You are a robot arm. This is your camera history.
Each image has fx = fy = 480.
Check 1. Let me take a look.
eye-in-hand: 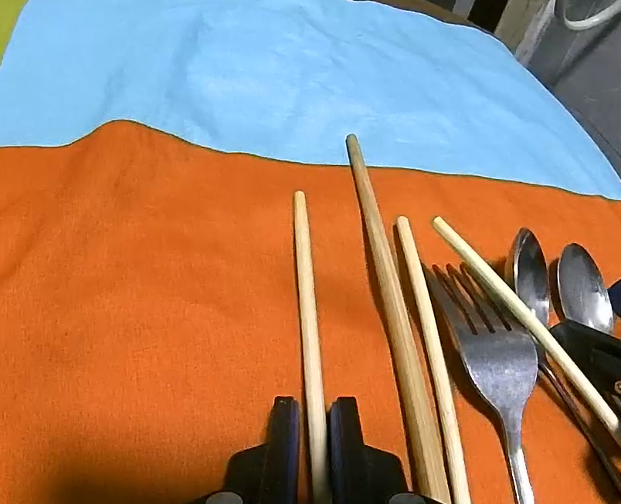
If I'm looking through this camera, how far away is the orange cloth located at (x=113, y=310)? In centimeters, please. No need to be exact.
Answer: 12 centimetres.
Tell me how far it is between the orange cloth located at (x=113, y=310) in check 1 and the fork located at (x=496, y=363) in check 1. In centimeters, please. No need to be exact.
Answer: 11 centimetres.
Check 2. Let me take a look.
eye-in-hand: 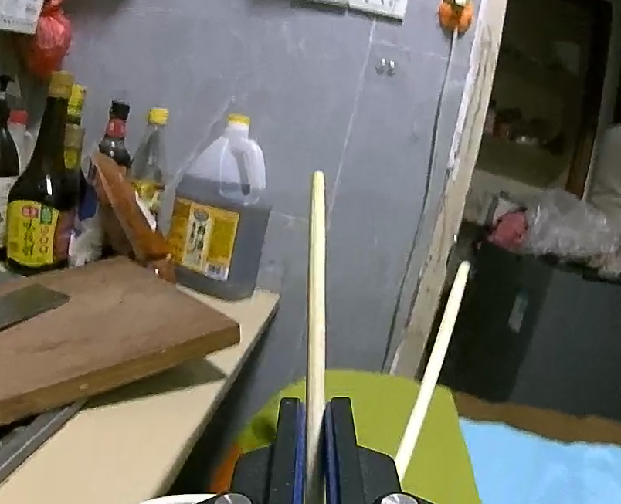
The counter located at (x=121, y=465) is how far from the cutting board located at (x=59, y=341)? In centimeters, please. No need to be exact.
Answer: 13 centimetres.
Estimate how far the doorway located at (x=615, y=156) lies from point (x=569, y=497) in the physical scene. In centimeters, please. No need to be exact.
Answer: 163 centimetres.
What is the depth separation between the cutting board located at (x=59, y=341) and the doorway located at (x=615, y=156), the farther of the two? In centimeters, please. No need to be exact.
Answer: 116 centimetres.
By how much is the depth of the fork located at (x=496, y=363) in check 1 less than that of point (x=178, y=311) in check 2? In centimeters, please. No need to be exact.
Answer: 29 centimetres.
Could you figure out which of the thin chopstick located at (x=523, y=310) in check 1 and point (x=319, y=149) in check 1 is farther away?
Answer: Point (x=319, y=149) in check 1.
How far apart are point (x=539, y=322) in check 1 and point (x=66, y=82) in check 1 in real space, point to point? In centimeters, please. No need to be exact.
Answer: 20 centimetres.
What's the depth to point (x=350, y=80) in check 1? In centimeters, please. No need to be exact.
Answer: 22 centimetres.
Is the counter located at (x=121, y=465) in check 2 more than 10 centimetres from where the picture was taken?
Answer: Yes.
